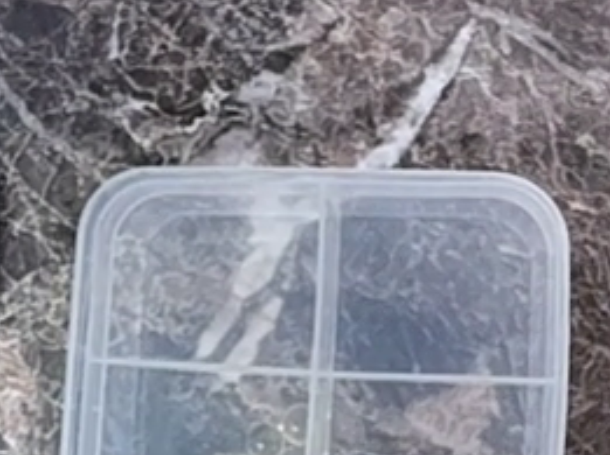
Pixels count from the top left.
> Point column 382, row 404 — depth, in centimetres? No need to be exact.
12 centimetres
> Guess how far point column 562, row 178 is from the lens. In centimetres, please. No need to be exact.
12 centimetres
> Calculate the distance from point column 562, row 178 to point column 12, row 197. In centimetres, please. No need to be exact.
9 centimetres
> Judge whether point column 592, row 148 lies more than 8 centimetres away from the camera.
yes
